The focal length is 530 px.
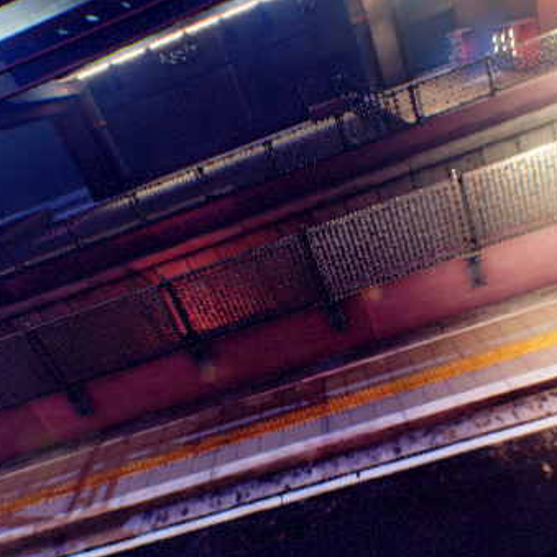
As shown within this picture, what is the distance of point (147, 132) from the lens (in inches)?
1964

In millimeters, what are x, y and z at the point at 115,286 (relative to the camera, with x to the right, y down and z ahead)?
(-5928, 424, 19757)

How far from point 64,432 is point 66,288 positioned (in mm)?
11263

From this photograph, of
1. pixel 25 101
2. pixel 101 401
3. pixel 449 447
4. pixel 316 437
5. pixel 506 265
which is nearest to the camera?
pixel 449 447

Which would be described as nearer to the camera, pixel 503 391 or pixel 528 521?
pixel 528 521

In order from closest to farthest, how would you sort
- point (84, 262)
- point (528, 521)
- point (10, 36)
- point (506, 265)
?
1. point (528, 521)
2. point (506, 265)
3. point (10, 36)
4. point (84, 262)

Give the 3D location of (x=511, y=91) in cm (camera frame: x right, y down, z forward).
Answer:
(760, -595, 1729)

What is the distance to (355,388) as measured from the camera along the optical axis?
765 cm

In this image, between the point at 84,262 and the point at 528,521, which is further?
the point at 84,262

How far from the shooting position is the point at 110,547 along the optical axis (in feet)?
22.4

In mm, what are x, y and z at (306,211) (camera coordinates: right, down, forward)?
(1033, -2236, 18589)

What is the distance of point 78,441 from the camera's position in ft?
30.3

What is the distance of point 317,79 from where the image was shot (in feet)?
157

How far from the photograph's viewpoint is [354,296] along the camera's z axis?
8.27 meters

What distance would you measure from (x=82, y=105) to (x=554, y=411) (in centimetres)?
3895

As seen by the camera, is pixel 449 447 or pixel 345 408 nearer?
pixel 449 447

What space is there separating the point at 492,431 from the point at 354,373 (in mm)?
2379

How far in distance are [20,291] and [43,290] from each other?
2.82ft

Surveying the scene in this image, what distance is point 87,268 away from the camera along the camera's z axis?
19.7m

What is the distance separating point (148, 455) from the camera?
8074 millimetres

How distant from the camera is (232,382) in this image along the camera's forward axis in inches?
350

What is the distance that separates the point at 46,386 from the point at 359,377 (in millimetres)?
5567

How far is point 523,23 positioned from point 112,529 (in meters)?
25.9
